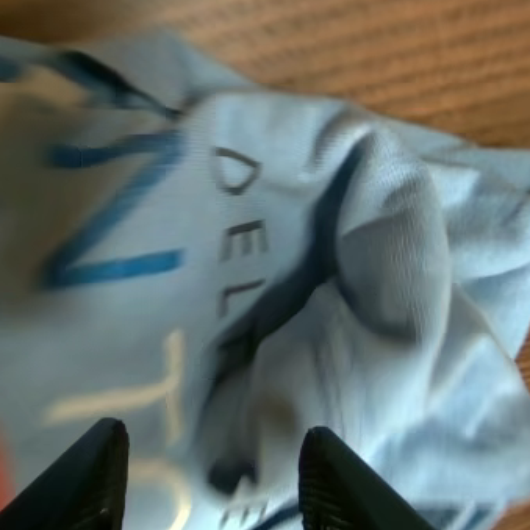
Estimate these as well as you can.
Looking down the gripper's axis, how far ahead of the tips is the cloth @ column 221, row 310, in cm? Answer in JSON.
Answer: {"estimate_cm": 4.7}
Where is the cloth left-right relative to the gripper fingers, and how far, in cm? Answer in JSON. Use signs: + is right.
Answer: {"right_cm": 0.2}
